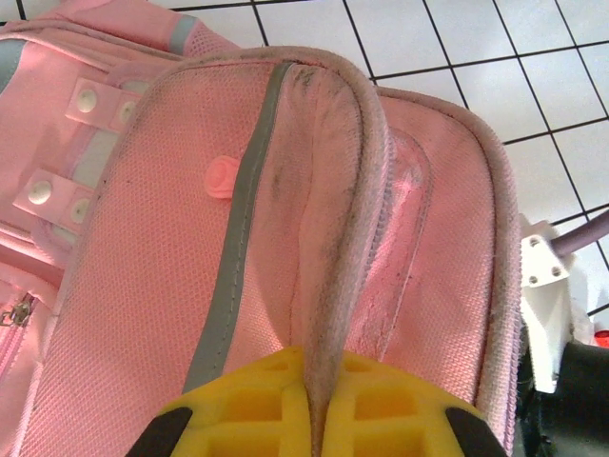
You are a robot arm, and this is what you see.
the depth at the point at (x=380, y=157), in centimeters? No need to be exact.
7 centimeters
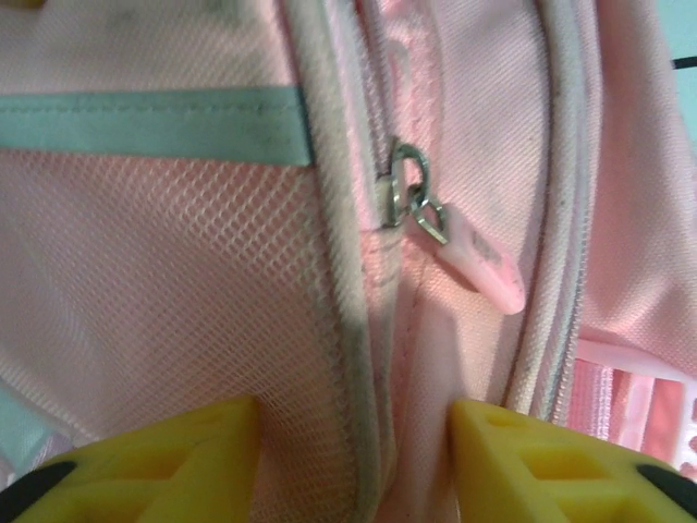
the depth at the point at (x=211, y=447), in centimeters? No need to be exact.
7 centimeters
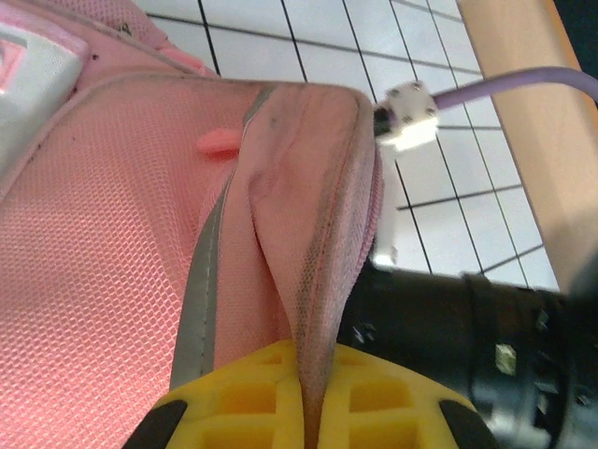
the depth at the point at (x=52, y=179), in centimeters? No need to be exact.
18 centimeters
